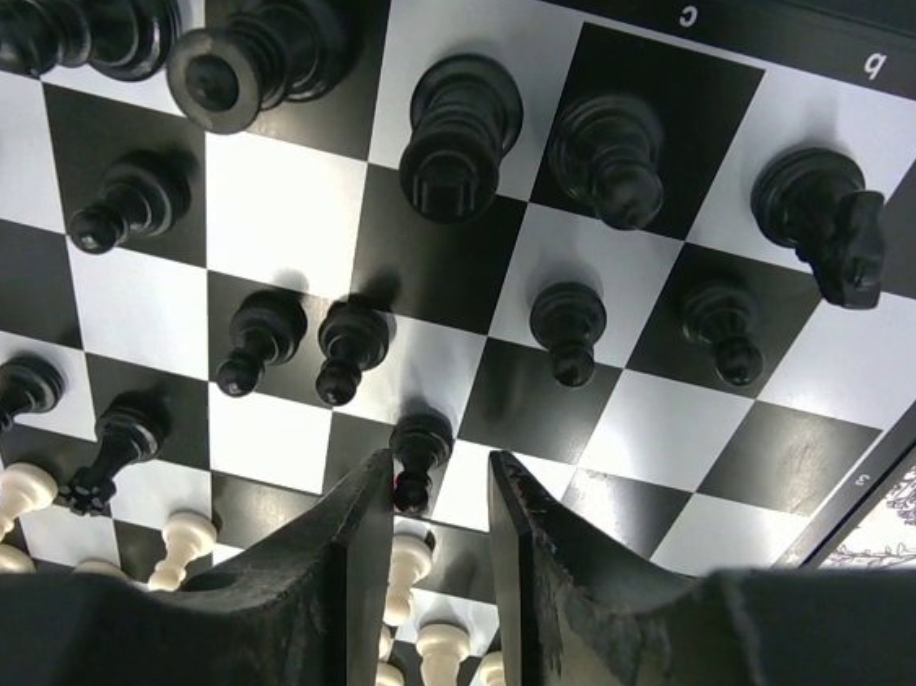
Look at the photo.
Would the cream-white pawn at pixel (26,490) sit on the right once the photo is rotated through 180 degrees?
yes

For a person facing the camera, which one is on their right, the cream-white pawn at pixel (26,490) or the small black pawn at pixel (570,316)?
the cream-white pawn

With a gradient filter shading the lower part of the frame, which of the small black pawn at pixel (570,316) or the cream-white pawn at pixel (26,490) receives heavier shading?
the cream-white pawn

